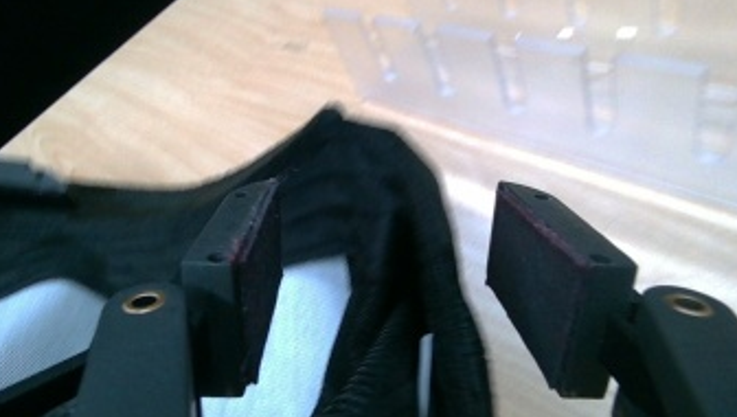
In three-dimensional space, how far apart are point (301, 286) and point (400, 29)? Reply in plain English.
About 13.0 cm apart.
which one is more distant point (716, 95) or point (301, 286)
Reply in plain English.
My answer is point (301, 286).
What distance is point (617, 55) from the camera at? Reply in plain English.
16.7 cm, roughly.
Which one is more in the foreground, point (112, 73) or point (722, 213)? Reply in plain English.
Point (722, 213).
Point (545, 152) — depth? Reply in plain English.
Maybe 23.4 cm.
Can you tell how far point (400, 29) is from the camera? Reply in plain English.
The depth is 22.6 cm.
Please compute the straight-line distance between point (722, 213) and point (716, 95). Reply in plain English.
About 5.7 cm.
